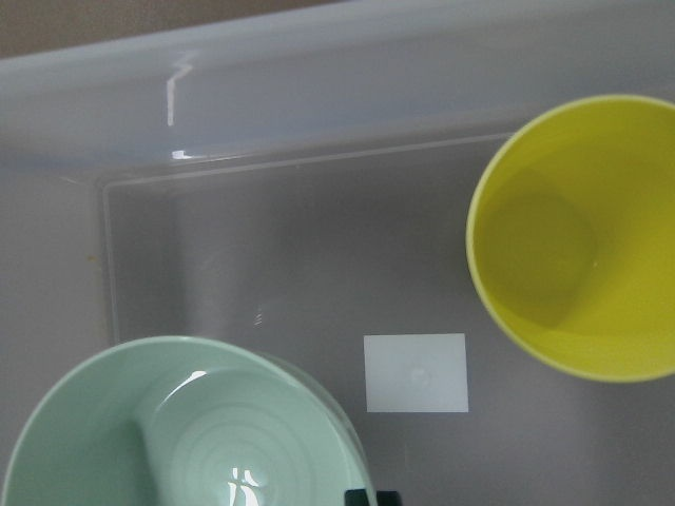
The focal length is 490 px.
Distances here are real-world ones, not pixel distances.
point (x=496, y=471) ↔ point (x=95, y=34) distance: 27.7 cm
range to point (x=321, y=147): 22.2 cm
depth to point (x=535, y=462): 20.9 cm
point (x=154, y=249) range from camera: 23.4 cm
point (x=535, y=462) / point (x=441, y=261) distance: 9.4 cm
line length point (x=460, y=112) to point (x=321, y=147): 6.3 cm
